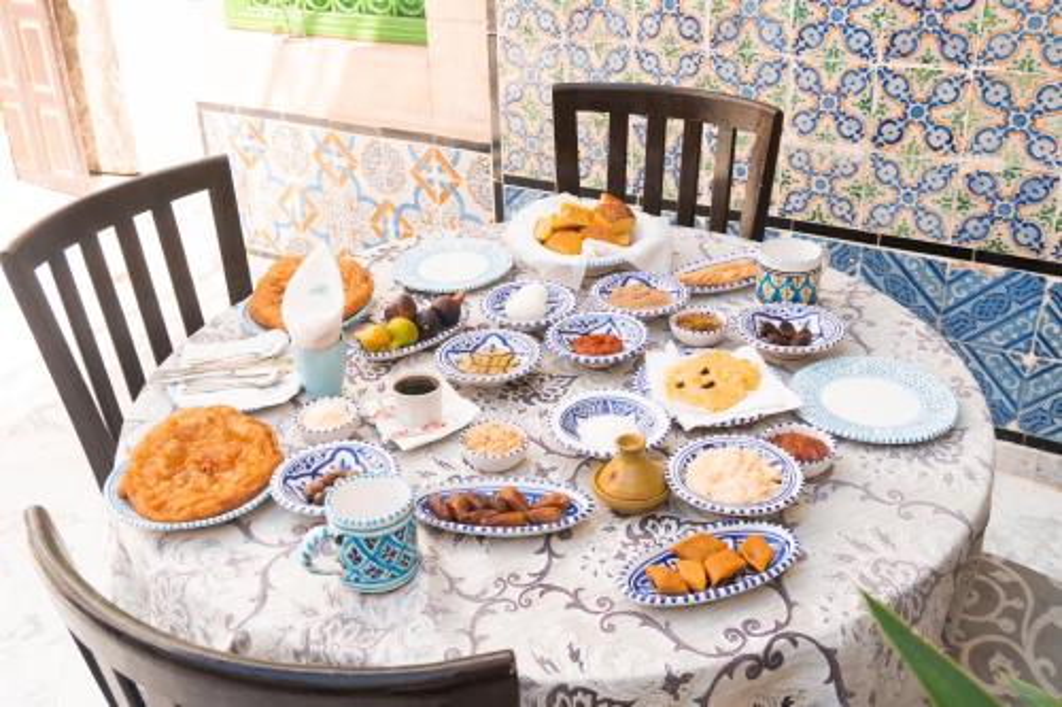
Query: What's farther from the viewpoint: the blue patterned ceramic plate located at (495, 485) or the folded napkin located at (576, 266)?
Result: The folded napkin.
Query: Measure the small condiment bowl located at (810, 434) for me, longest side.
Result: 9 centimetres.
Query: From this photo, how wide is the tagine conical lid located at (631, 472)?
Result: 9 centimetres.
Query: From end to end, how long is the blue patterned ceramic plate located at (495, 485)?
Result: 23 centimetres.
